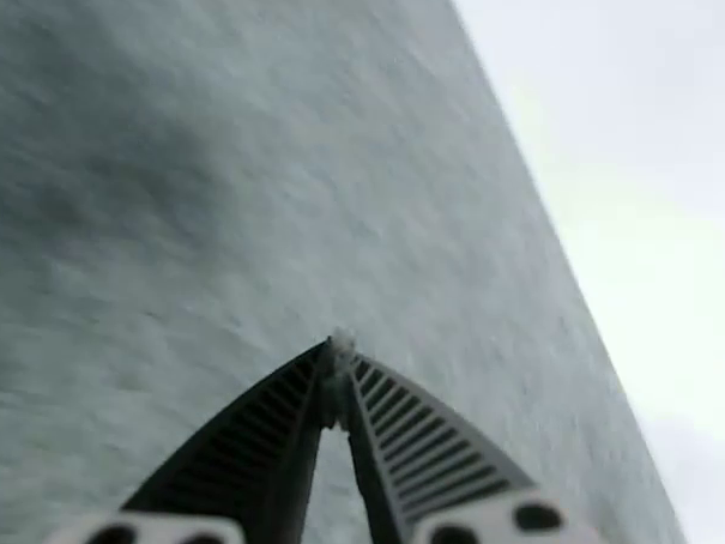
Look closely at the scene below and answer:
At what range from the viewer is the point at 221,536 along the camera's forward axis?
7.2cm

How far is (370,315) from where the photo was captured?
271 mm

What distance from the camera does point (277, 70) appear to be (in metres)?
0.28

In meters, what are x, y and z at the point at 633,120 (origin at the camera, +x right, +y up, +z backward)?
(0.190, 0.106, -0.379)

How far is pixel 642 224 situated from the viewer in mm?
391

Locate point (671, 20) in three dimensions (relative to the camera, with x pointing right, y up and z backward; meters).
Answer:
(0.200, 0.162, -0.350)

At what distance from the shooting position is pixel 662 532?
1.300ft

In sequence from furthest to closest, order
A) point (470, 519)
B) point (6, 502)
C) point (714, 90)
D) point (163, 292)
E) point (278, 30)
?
point (714, 90)
point (278, 30)
point (163, 292)
point (6, 502)
point (470, 519)

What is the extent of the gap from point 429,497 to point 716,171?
36.6cm

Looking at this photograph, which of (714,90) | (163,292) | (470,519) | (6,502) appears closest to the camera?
(470,519)

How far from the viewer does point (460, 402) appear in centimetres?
29.3

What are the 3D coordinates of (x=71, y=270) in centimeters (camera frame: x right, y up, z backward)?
(-10.2, 0.1, -19.2)

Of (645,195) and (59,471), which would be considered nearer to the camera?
(59,471)

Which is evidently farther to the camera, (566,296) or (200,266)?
(566,296)

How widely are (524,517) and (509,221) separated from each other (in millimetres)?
313

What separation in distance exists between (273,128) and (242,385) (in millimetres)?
124

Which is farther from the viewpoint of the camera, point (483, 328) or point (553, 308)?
point (553, 308)

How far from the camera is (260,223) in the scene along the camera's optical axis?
0.24 metres

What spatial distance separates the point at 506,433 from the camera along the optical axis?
1.018 ft

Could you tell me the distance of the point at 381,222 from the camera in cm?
29.3

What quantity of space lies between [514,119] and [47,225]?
1.094ft

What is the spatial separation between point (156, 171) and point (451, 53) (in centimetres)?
24.6

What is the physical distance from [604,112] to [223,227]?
0.30m
